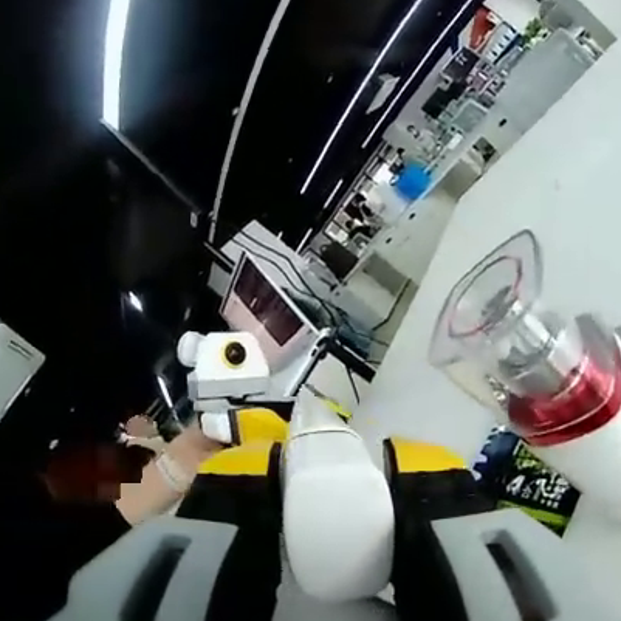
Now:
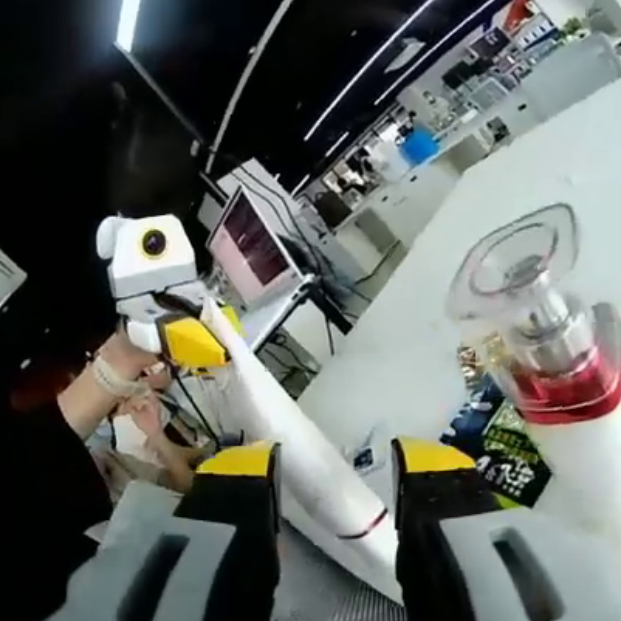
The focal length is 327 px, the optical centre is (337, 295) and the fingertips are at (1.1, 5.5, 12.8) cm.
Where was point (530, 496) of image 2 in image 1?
[567, 506]
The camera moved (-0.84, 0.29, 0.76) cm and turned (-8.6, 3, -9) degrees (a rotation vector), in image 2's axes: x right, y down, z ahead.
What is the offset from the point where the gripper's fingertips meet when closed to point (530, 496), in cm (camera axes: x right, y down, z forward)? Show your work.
Match in image 1: (567, 506)
Lens distortion: too large to triangulate
Estimated depth ≈ 14.6 cm
Right of the camera ≈ 11.9 cm
Down from the camera ≈ 12.3 cm
Offset = (right, down, depth) − fingertips = (11.9, 12.3, 14.6) − (1.1, 5.5, 12.8) = (10.8, 6.8, 1.8) cm
Would the fingertips close on that exact spot? no
